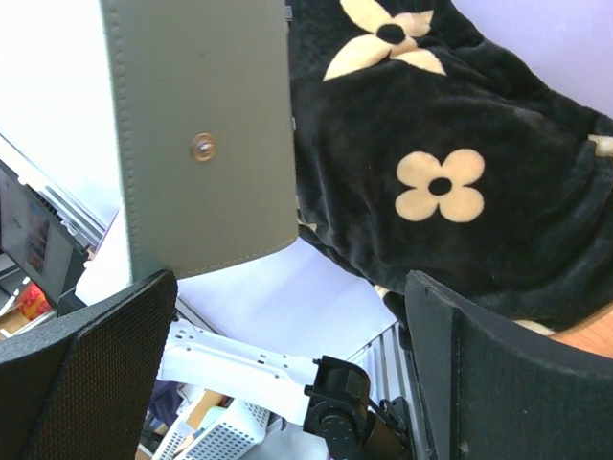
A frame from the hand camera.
<question>Estimate the distance between the camera and the surface at (394, 32).
A) 10.9 inches
B) 18.7 inches</question>
<answer>B</answer>
<question>The surface at (395, 232) vs the surface at (170, 118): is the first one farther from the camera?
A) No
B) Yes</question>
<answer>B</answer>
<question>I need to know: is the surface at (110, 125) over 20 inches from the camera?
A) No
B) Yes</question>
<answer>B</answer>
<question>How far does the surface at (491, 303) lie from the point of view of this shot?
A) 19.1 inches
B) 10.7 inches</question>
<answer>A</answer>
<question>If you measured straight from the surface at (395, 232) to the surface at (394, 32) with a ruler, what would you get?
A) 9.3 inches
B) 20.5 inches</question>
<answer>A</answer>
<question>Which is at a greater distance from the camera, the surface at (196, 211) or the surface at (12, 274)?
A) the surface at (196, 211)
B) the surface at (12, 274)</question>
<answer>B</answer>
